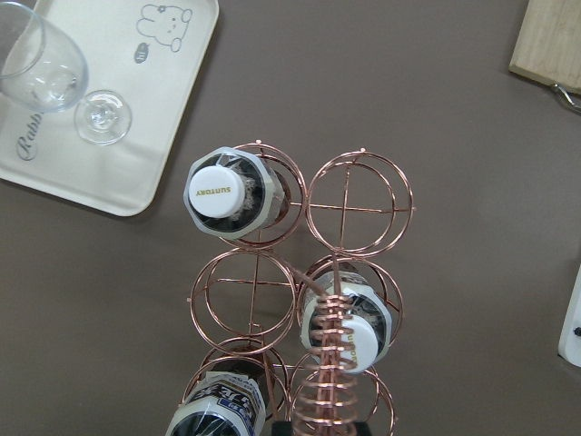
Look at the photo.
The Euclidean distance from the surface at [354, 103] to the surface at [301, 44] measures 4.0 inches.
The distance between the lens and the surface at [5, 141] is 20.4 inches.
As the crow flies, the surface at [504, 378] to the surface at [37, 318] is 22.6 inches.
